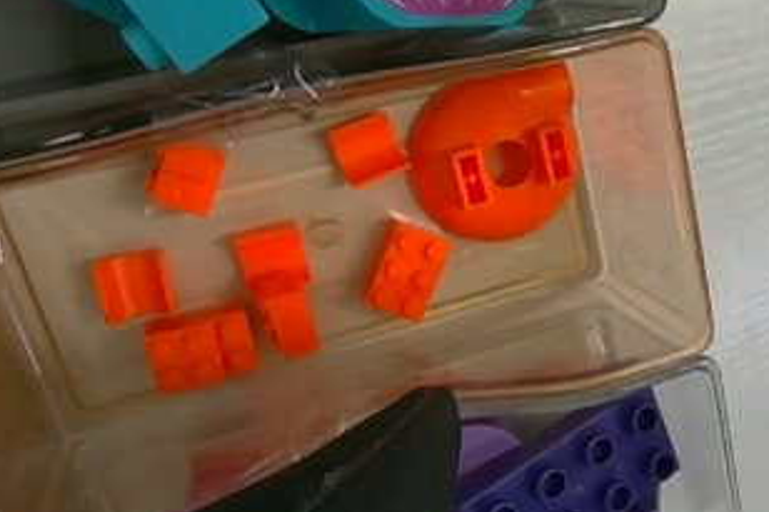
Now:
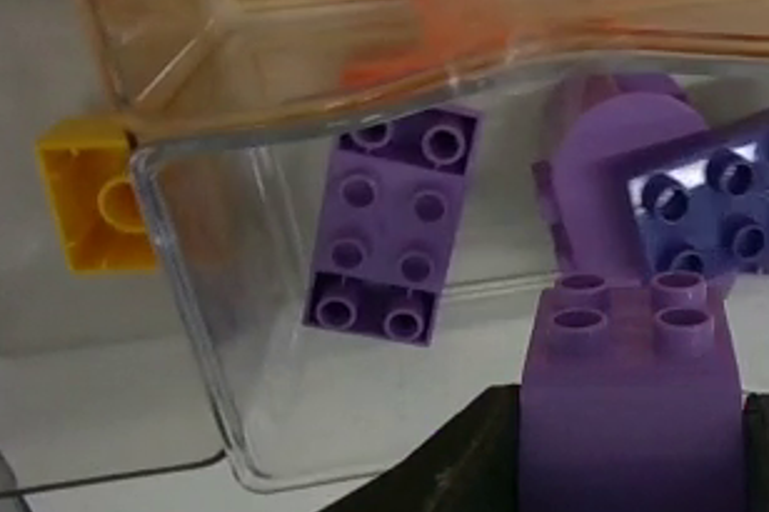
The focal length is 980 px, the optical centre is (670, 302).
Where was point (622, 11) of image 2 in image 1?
[429, 351]
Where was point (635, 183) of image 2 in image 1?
[467, 508]
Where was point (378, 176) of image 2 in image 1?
out of view
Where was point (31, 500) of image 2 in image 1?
out of view
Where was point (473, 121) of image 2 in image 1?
hidden
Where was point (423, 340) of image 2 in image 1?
out of view
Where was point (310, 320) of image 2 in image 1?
out of view
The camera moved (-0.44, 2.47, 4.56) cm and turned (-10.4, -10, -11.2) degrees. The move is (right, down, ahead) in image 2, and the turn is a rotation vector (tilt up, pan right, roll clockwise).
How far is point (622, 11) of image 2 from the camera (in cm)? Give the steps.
Match in image 1: (429, 351)
Lens distortion: small
With the camera's turn undone = (429, 351) rotated by (10.4, 10, 11.2) degrees = (615, 143)
Disparity in y = 143 - 11 = 132 px
Pixels from centre = 143 - 302 = -159 px
Depth = (focal length × move down - pixels from centre × move ahead) / disparity = (980 × 2.47 - (-159) × 4.56) / 132 = (2420.6 - (-725.04)) / 132 = 3145.64 / 132 = 23.8 cm
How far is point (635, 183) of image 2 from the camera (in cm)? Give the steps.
Match in image 1: (467, 508)
Lens distortion: small
With the camera's turn undone = (467, 508) rotated by (10.4, 10, 11.2) degrees = (625, 300)
Disparity in y = 300 - 183 = 117 px
Pixels from centre = 300 - 302 = -2 px
Depth = (focal length × move down - pixels from centre × move ahead) / disparity = (980 × 2.47 - (-2) × 4.56) / 117 = (2420.6 - (-9.12)) / 117 = 2429.72 / 117 = 20.8 cm
